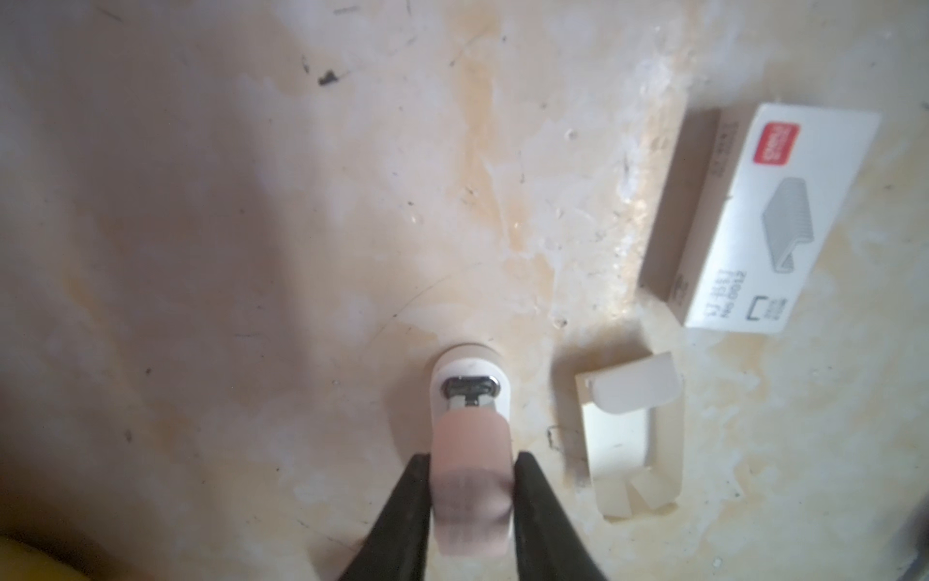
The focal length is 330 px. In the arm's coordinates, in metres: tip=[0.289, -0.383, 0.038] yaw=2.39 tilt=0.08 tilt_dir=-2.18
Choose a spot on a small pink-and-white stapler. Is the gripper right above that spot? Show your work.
Small pink-and-white stapler: pixel (470, 427)
Going straight down, the gripper lands at: (468, 477)
Gap right in the image ≈ 0.001 m
Gap up in the image ≈ 0.017 m
Image right, in the arm's axes = (cos(yaw), sin(yaw)) = (cos(2.39), sin(2.39)) = (-0.731, 0.683)
Image up, in the arm's axes = (-sin(yaw), cos(yaw)) = (-0.683, -0.731)
Move = gap right · image right + gap up · image up = 0.001 · (-0.731, 0.683) + 0.017 · (-0.683, -0.731) = (-0.012, -0.012) m
Target = tip + move = (0.289, -0.383) + (-0.012, -0.012) = (0.277, -0.395) m
Length of the move = √((-0.012)² + (-0.012)²) = 0.017 m
Lined up (within 0.02 m)? 0.017 < 0.02, so yes
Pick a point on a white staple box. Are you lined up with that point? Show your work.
White staple box: pixel (774, 216)
Going straight down, the gripper lands at: (468, 477)
Gap right in the image ≈ 0.078 m
Gap up in the image ≈ 0.067 m
Image right, in the arm's axes = (cos(yaw), sin(yaw)) = (cos(2.39), sin(2.39)) = (-0.731, 0.683)
Image up, in the arm's axes = (-sin(yaw), cos(yaw)) = (-0.683, -0.731)
Move = gap right · image right + gap up · image up = 0.078 · (-0.731, 0.683) + 0.067 · (-0.683, -0.731) = (-0.103, 0.004) m
Target = tip + move = (0.289, -0.383) + (-0.103, 0.004) = (0.186, -0.379) m
Length of the move = √((-0.103)² + 0.004²) = 0.103 m
Lined up (within 0.02 m)? 0.103 ≥ 0.02, so no
